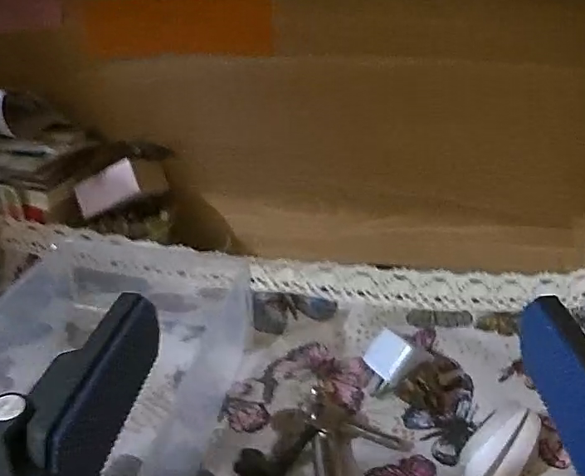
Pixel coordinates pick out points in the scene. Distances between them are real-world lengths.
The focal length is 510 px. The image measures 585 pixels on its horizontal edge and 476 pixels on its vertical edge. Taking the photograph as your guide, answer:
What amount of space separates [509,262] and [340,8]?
29.9 centimetres

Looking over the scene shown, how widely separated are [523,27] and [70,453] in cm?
45.1

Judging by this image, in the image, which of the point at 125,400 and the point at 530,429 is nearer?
the point at 125,400

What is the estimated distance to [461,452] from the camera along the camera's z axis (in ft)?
0.878

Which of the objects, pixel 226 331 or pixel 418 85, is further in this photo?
pixel 418 85

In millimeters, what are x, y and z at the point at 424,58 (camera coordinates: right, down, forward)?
(116, -158, 424)

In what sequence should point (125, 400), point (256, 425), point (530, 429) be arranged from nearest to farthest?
point (125, 400) → point (530, 429) → point (256, 425)

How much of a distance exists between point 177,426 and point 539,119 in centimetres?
39.0

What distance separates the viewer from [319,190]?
0.502 metres

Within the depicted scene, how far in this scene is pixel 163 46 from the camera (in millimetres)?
471

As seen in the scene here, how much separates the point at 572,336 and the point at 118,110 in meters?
0.509

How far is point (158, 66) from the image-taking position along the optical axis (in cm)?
48.1

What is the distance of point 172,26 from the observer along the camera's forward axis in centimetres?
46.0

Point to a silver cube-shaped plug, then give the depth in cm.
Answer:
(397, 359), 32.3 cm

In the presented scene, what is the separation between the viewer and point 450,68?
422 millimetres

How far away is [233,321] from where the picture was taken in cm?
34.8

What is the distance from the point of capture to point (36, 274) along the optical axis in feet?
1.148

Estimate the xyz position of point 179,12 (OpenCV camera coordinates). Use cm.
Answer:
(-11.3, -21.2, 45.2)

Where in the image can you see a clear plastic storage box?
(152, 367)
